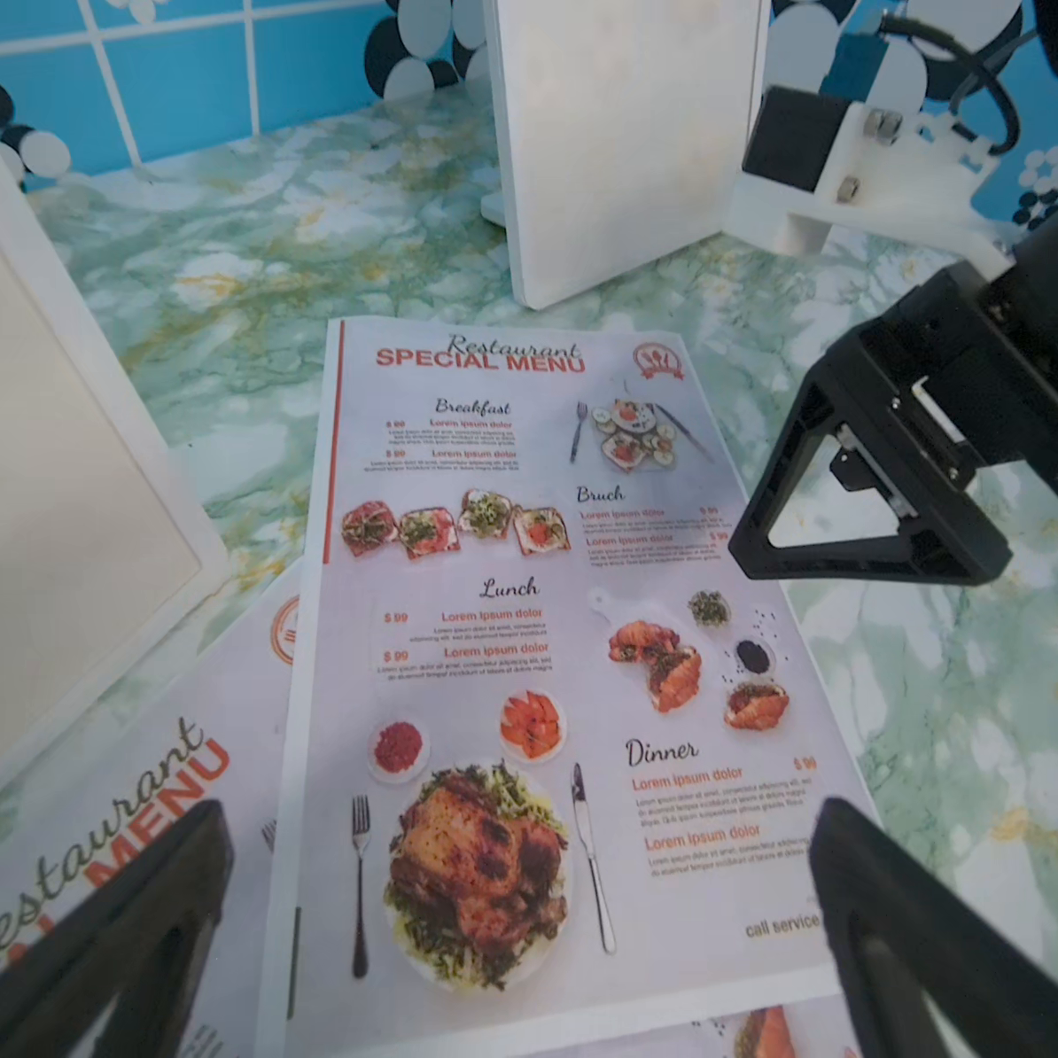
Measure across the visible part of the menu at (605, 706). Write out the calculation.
Physical size ≈ 21.1 cm
Edges: (293, 678), (837, 728)
Apparent size = √((837 - 293)² + (728 - 678)²) = 546 px
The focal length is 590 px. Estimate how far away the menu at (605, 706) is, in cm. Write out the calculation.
Distance from the camera = focal length × physical size / apparent size = 590 × 21.1 / 546 = 22.8 cm
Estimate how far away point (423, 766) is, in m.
0.206
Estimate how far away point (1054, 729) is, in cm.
25.0
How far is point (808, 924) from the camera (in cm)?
19.4
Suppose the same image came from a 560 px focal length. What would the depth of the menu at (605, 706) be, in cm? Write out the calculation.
Distance from the camera = focal length × physical size / apparent size = 560 × 21.1 / 546 = 21.6 cm
